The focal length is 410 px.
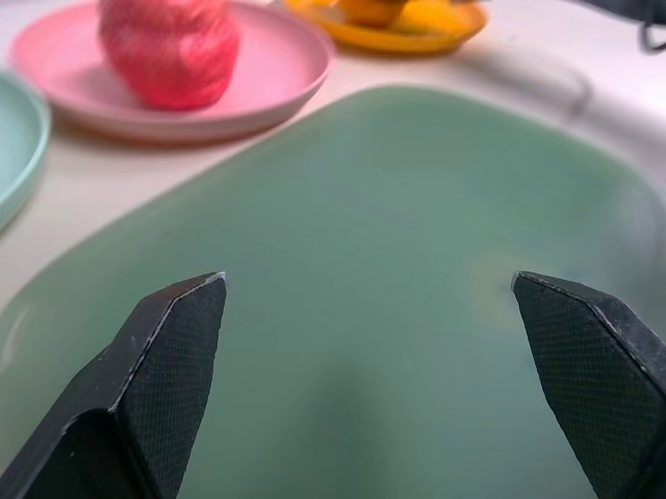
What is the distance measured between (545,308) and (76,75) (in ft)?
0.95

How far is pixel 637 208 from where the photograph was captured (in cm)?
22.5

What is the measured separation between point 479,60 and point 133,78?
0.29 meters

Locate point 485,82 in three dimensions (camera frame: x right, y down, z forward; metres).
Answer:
(0.125, -0.139, 0.334)

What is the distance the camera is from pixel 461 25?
0.39 metres

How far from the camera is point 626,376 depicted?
0.208ft

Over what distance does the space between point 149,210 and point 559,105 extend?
305 millimetres

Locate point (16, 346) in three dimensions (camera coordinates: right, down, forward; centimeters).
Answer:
(-10.6, 3.2, 13.6)

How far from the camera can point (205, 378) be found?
0.09 m

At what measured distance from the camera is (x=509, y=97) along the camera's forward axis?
1.042ft

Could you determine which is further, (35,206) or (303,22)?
(303,22)

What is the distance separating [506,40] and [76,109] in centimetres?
40.1

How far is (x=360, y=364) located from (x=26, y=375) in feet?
0.35

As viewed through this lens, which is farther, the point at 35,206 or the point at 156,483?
the point at 35,206

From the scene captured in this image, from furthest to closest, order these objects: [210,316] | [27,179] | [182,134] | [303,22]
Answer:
[303,22] → [182,134] → [27,179] → [210,316]

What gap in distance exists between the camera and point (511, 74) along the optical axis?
35.2cm

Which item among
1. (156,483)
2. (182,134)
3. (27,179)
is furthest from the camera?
(182,134)

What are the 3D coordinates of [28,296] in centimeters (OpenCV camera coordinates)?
(-11.2, 1.7, 15.0)

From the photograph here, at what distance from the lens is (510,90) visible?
0.33 m

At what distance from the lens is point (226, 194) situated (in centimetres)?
20.1

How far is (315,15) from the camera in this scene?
0.35 metres

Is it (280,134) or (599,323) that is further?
(280,134)

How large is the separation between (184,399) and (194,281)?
0.03m
